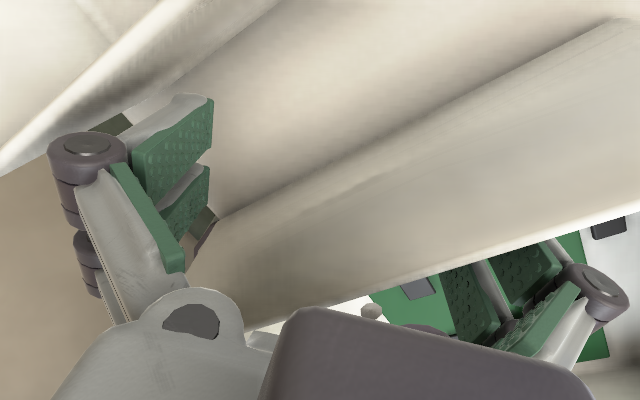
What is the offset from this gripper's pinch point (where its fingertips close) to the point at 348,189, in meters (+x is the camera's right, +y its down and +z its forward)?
(0.006, -0.002, 0.018)

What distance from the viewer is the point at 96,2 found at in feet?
0.512

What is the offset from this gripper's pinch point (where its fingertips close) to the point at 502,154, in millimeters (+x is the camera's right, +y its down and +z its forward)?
(56, -12, -26)

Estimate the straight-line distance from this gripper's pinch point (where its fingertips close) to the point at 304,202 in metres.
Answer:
0.039

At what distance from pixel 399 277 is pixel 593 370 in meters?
0.319

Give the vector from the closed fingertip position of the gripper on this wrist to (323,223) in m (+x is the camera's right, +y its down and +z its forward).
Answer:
(-0.007, 0.014, 0.007)

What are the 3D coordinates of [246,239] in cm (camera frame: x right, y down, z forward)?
(-4.2, 2.2, 17.6)

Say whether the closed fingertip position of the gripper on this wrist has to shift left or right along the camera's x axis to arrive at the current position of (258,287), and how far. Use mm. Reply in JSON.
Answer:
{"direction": "left", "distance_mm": 35}

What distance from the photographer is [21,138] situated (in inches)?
3.13

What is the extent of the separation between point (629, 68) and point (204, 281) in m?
0.198

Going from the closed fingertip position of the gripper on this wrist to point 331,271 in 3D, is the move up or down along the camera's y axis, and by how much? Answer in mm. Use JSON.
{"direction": "down", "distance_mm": 30}

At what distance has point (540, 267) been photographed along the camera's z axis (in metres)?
0.093

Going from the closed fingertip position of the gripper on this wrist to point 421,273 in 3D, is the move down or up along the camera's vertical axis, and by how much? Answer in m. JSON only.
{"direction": "down", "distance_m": 0.025}

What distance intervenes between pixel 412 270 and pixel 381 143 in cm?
9.6

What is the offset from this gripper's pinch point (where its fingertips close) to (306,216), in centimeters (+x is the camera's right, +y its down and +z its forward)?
(-1.5, 1.2, 2.1)

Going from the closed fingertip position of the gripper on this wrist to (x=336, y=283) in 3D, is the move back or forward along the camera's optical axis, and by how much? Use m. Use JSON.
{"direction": "back", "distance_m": 0.028}

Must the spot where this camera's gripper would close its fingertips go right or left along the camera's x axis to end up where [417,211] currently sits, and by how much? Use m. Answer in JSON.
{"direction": "right", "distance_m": 0.027}

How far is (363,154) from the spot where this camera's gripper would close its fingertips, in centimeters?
4.8

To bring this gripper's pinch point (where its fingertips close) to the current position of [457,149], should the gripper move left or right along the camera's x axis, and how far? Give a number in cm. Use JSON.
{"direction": "right", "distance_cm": 4.8}

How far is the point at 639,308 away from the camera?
23.6 centimetres
